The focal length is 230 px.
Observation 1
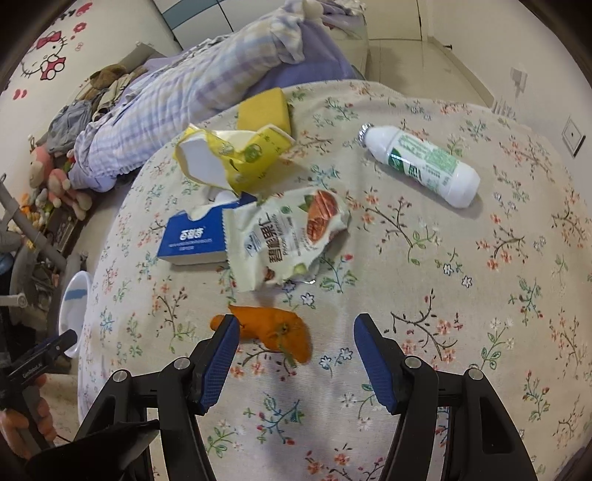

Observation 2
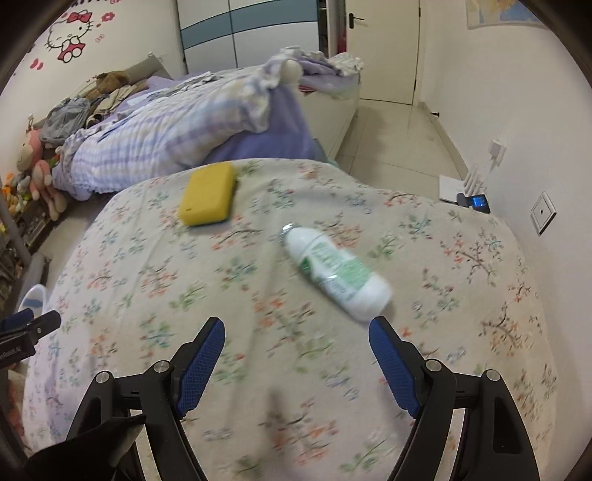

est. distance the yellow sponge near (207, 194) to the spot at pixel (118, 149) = 51 centimeters
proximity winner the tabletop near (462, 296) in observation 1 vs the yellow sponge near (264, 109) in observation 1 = the tabletop
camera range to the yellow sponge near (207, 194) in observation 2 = 25 centimeters
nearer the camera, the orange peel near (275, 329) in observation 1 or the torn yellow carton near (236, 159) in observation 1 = the orange peel
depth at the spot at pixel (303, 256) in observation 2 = 20 centimeters
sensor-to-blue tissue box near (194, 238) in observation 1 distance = 19 centimeters
